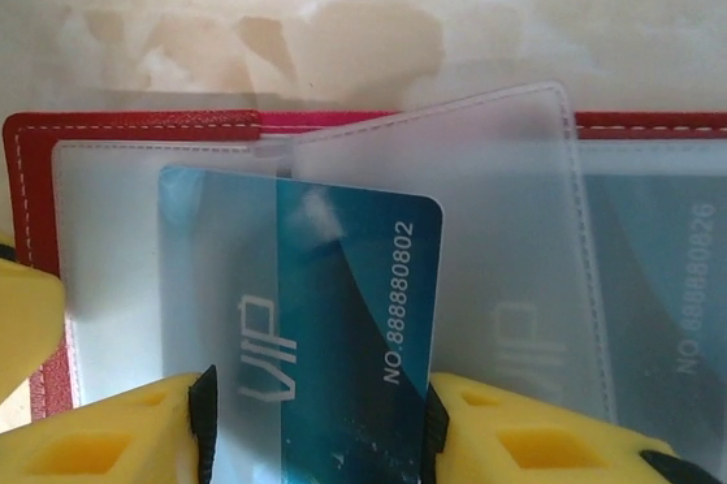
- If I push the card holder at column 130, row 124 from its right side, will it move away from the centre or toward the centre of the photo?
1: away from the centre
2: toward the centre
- 1: away from the centre
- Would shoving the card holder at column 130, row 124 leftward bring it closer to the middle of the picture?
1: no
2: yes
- 1: no
